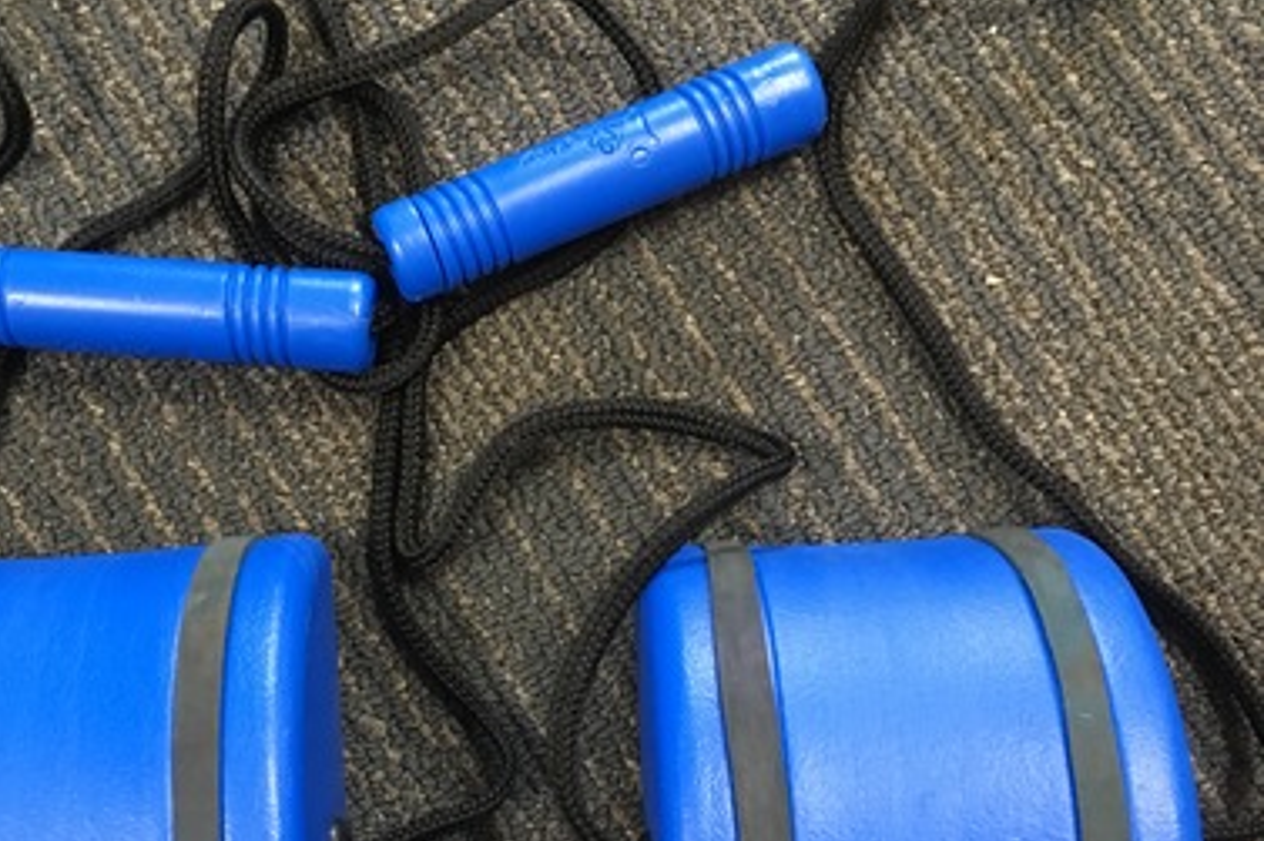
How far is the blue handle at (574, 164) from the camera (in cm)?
42.0
